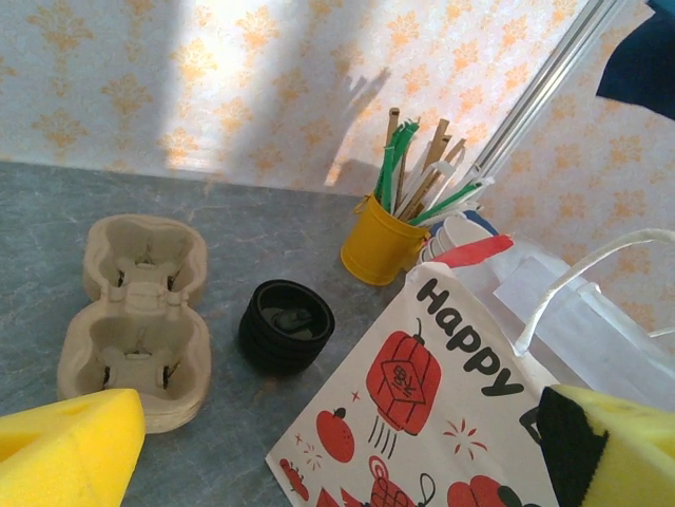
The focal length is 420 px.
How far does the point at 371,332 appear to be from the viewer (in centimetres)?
25.2

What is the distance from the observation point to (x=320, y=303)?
1.473ft

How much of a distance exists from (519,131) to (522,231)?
0.20m

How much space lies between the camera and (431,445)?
0.744 feet

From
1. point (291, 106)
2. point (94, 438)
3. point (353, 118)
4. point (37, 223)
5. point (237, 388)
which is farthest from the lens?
point (353, 118)

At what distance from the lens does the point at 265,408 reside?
40.2 cm

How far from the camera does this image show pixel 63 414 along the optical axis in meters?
0.08

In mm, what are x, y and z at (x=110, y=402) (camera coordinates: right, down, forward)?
(-45, 30, 84)

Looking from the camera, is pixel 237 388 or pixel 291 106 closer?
pixel 237 388

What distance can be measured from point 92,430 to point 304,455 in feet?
0.89

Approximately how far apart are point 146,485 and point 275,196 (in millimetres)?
454

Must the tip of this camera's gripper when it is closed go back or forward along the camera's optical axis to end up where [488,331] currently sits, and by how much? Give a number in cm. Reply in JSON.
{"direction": "forward", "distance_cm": 10.1}

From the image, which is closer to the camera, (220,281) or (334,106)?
(220,281)

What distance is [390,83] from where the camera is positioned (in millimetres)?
679

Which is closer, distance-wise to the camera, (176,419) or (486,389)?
(486,389)

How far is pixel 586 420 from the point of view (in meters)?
0.07

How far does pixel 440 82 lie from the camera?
0.72 meters

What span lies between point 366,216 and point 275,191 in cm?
18.6

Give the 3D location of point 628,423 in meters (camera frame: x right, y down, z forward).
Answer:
(0.051, 0.029, 0.071)

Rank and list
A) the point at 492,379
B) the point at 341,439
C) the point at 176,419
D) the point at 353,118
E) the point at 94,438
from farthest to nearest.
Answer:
the point at 353,118
the point at 176,419
the point at 341,439
the point at 492,379
the point at 94,438

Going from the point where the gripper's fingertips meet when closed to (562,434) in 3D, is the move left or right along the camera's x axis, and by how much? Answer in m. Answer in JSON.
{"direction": "right", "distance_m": 0.046}

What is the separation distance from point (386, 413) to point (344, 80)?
1.756 feet

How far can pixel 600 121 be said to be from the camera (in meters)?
0.72

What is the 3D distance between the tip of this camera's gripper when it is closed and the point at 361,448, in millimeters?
199

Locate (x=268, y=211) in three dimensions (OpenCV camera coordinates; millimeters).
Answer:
(-98, -66, 639)

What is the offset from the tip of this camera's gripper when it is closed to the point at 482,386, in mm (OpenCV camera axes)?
(72, 29, 107)

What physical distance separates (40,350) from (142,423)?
333 mm
